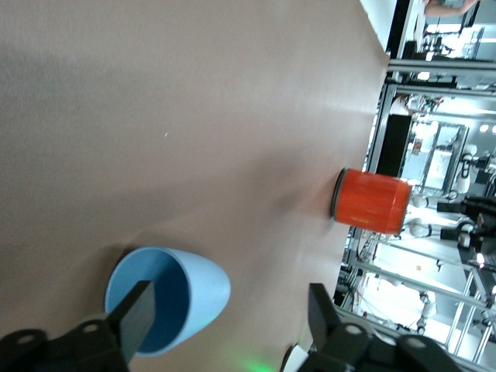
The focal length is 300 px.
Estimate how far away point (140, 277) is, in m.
0.27
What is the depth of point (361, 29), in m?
0.78
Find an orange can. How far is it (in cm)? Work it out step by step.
Location: (369, 201)
Opposite edges: (363, 228), (377, 174)
Size in the image = sqrt((377 - 363)^2 + (228 - 174)^2) = 56 px
Real size ≈ 17.1 cm
Distance from the camera = focal length * real size / size in the image = 300 * 17.1 / 56 = 91.6 cm
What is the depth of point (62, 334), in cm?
21.4
